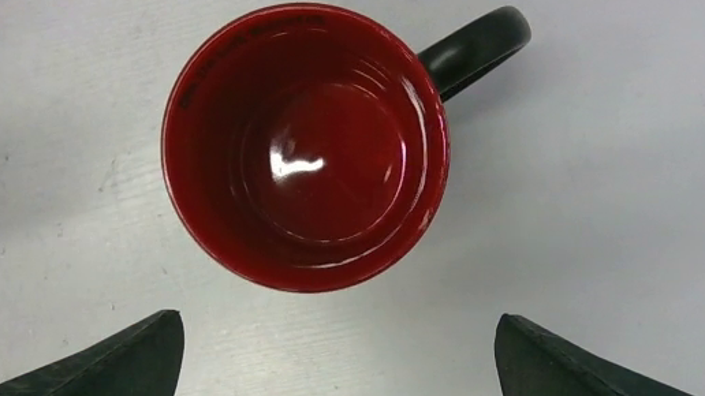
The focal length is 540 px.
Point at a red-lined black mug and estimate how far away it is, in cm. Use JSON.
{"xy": [305, 142], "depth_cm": 29.1}
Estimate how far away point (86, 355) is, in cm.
10.5
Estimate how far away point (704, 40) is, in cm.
28.8
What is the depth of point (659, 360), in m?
0.311
